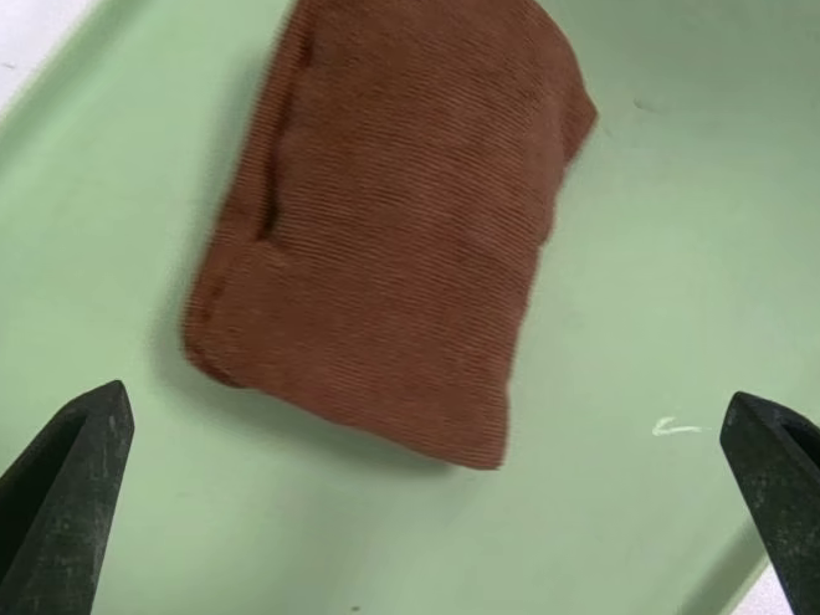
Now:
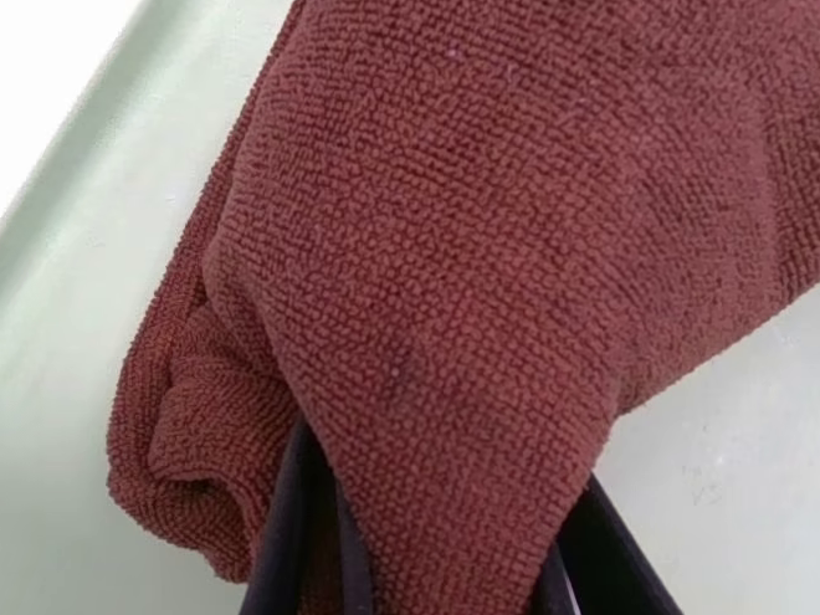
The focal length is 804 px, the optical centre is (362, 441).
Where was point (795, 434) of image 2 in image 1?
[634, 286]
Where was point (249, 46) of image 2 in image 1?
out of view
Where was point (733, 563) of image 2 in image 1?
[586, 374]
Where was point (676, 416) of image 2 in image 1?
[554, 268]
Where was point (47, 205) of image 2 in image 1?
[81, 62]
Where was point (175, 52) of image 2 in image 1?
out of view
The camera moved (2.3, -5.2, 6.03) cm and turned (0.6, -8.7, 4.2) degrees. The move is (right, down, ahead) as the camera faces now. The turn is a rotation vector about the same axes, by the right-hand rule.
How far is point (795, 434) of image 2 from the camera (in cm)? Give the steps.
In image 1: (634, 286)
Lens distortion: small
Without the rotation = (634, 286) rotated by (-0.6, 8.7, -4.2) degrees = (765, 259)
Shift in y = 259 - 434 = -175 px
Pixels from centre = 259 - 441 = -182 px
Depth = (focal length * move down - pixels from centre * move ahead) / shift = (804 * (-5.2) - (-182) * 6.03) / (-175) = (-4180.8 - (-1097.46)) / (-175) = -3083.34 / (-175) = 17.6 cm
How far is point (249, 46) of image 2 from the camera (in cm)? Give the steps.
In image 1: out of view, so can't triangulate
Depth ≈ 20.3 cm
